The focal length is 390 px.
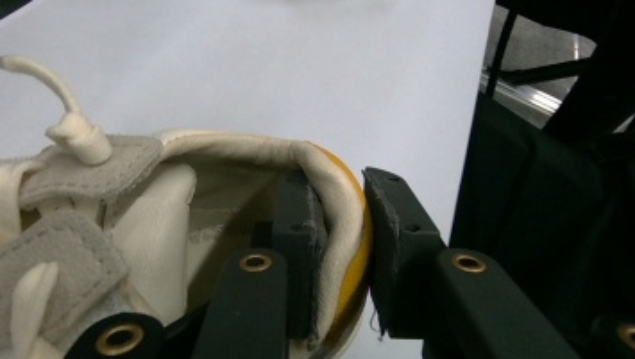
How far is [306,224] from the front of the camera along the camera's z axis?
79 mm

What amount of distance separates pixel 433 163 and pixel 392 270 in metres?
0.133

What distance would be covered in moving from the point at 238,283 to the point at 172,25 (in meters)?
0.182

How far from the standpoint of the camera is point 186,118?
177mm

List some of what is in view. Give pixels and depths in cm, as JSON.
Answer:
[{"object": "shoe", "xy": [59, 229], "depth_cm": 8.1}]

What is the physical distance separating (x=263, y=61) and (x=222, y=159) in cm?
11.4

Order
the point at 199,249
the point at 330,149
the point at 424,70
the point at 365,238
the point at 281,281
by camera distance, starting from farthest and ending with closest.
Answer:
the point at 424,70 → the point at 330,149 → the point at 199,249 → the point at 365,238 → the point at 281,281

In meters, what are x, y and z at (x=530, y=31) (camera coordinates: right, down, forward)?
(0.839, -0.587, 1.545)

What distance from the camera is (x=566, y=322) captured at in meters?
0.255

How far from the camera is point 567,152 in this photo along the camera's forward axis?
34.0 centimetres

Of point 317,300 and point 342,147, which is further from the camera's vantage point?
point 342,147

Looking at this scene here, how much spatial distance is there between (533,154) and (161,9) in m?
0.296

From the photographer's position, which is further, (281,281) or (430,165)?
(430,165)

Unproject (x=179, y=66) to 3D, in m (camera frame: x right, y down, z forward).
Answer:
(-0.069, -0.056, 0.191)

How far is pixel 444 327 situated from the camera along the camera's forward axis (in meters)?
0.070

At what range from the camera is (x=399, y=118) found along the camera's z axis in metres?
0.210

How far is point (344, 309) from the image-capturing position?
8.3cm

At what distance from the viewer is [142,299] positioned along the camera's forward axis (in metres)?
0.088
